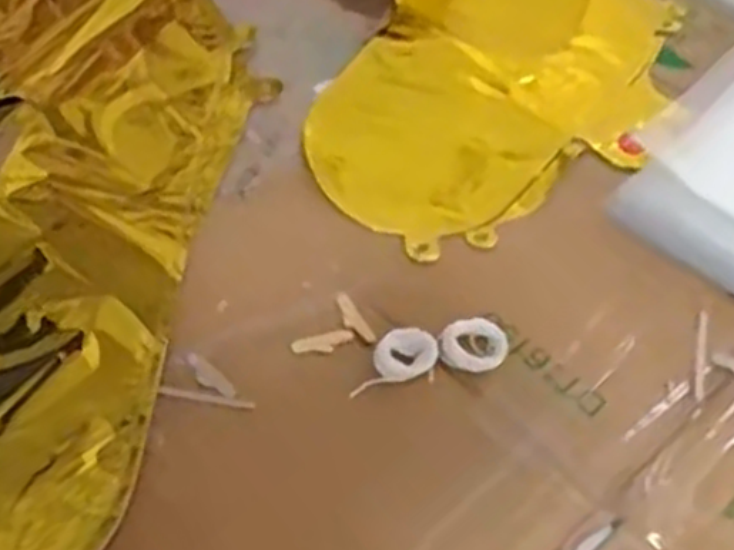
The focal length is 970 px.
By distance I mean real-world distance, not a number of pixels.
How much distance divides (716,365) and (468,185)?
0.456 feet

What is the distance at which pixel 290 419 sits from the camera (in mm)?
404

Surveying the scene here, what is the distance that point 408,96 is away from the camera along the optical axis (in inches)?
21.31

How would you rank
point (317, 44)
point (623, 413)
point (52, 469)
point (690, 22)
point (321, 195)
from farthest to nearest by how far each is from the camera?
1. point (690, 22)
2. point (317, 44)
3. point (321, 195)
4. point (623, 413)
5. point (52, 469)

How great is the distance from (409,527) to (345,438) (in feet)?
0.14

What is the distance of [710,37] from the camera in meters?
0.63

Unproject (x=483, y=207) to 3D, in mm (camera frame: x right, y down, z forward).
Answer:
(55, -33, 496)

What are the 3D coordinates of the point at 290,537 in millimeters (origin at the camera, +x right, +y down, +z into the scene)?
(-30, 102, 372)

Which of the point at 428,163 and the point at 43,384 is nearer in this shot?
the point at 43,384

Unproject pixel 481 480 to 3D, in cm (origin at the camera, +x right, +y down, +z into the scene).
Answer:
(4.4, 8.3, 39.9)

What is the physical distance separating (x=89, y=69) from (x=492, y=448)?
29.2 cm

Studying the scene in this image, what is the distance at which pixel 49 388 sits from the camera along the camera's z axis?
394mm

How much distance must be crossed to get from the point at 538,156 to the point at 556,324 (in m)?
0.10

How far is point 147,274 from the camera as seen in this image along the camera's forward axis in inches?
17.27

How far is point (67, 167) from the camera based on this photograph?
0.47 meters

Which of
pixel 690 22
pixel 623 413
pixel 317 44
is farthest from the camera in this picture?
pixel 690 22

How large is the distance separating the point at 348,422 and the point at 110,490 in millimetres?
102

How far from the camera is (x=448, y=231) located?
0.48m

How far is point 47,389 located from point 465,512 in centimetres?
17.8

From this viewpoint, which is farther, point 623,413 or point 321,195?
point 321,195

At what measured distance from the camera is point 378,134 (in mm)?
515

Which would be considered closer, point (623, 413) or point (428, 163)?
point (623, 413)

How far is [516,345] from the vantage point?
17.64 inches
